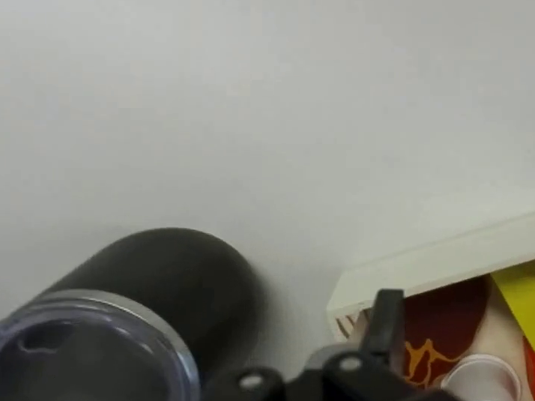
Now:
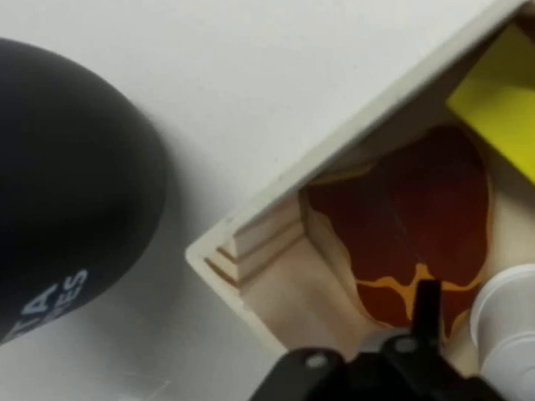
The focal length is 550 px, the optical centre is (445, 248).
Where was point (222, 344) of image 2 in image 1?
out of view
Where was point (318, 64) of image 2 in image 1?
[365, 245]
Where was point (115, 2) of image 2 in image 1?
[239, 200]
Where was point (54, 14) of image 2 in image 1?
[196, 203]
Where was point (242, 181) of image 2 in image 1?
[306, 308]
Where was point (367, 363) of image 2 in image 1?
on the gripper
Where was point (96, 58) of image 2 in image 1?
[220, 230]
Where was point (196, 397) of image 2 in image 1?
out of view
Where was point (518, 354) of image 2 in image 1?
out of view
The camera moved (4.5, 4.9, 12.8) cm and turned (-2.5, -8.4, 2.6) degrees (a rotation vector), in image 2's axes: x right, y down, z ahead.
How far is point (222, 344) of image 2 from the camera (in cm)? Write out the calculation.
In image 1: out of view, so can't triangulate
Depth by eye ≈ 23.6 cm
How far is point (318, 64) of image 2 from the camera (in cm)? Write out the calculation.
In image 1: (365, 245)
Lens distortion: small
Without the rotation = (365, 245) rotated by (2.5, 8.4, -2.6) degrees = (446, 223)
Disparity in y = 223 - 64 = 159 px
Pixels from centre = 223 - 248 = -25 px
Depth = (focal length × move down - pixels from centre × move ahead) / disparity = (550 × 4.9 - (-25) × 12.8) / 159 = (2695 - (-320)) / 159 = 3015 / 159 = 19.0 cm
